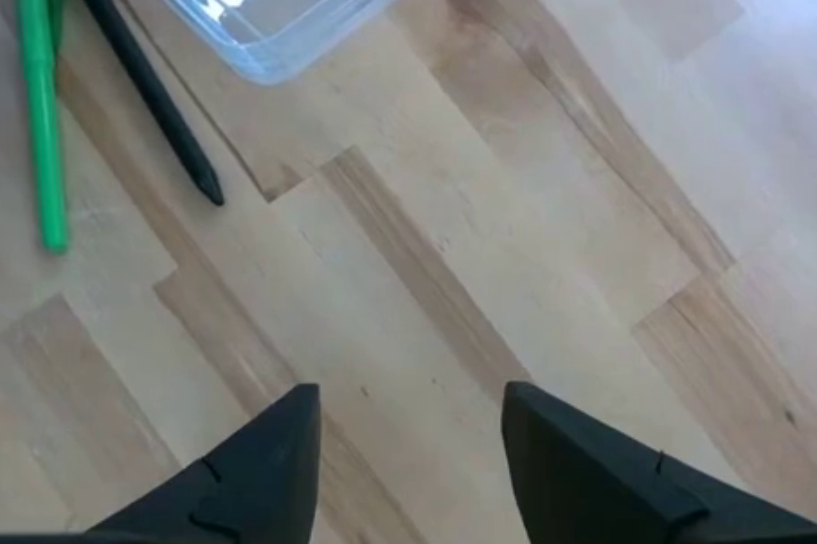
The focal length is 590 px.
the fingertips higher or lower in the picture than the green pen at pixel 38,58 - lower
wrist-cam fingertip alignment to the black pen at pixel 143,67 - left by 104 millimeters, up by 67 millimeters
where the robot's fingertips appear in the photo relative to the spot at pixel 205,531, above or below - above
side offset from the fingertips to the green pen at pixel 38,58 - left by 143 millimeters
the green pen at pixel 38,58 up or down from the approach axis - up
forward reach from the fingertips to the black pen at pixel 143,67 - 163 millimeters
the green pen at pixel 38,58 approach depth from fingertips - 158 millimeters
